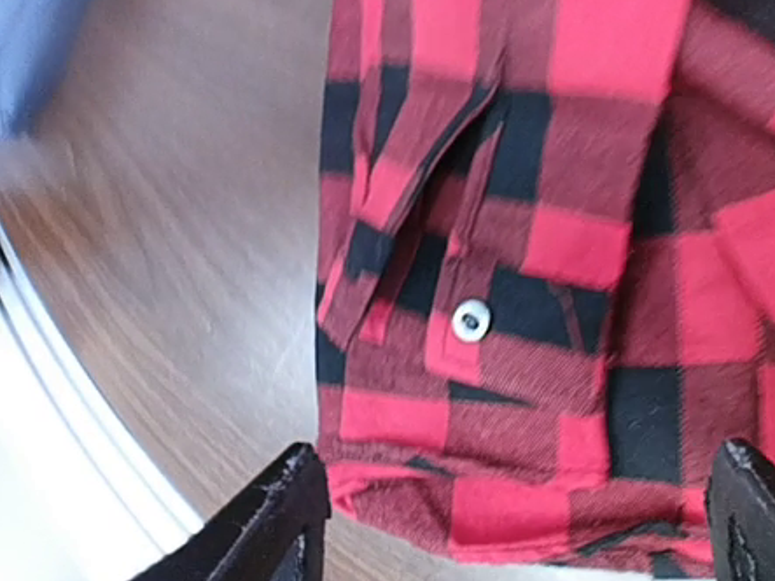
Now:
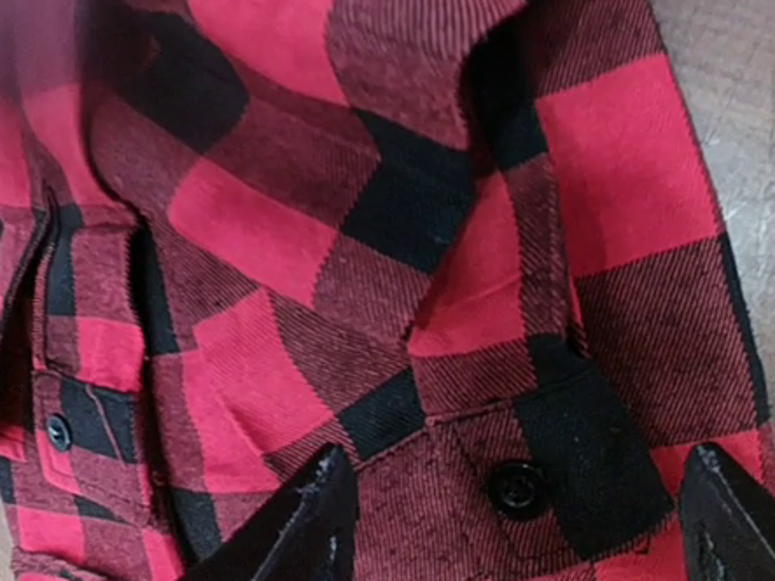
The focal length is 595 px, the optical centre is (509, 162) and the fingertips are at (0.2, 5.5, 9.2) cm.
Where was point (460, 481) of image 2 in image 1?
out of view
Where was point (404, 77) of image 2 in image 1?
out of view
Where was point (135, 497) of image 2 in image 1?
[581, 388]
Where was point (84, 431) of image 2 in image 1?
[521, 320]
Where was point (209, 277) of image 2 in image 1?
[742, 168]
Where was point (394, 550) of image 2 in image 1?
out of view
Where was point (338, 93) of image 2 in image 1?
out of view
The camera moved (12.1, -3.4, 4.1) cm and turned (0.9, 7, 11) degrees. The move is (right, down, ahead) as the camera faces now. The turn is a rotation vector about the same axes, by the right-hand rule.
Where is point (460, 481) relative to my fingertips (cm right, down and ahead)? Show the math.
In image 1: out of view, so can't triangulate
Depth ≈ 10.6 cm
Right of the camera ≈ -1.0 cm
Down from the camera ≈ 6.3 cm
Offset = (right, down, depth) - fingertips = (-1.0, 6.3, 10.6) - (0.2, 5.5, 9.2) = (-1.2, 0.8, 1.4) cm
Would closing now pinch that exact spot? maybe
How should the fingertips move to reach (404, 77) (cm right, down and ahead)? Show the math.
In image 1: out of view, so can't triangulate
Depth ≈ 8.7 cm
Right of the camera = (x - centre x) × depth / focal length = (404 - 509) × 8.7 / 595 = -1.5 cm
Down from the camera = (y - centre y) × depth / focal length = (77 - 162) × 8.7 / 595 = -1.2 cm
Offset = (right, down, depth) - fingertips = (-1.5, -1.2, 8.7) - (0.2, 5.5, 9.2) = (-1.7, -6.7, -0.5) cm
Would closing now pinch that exact spot? no
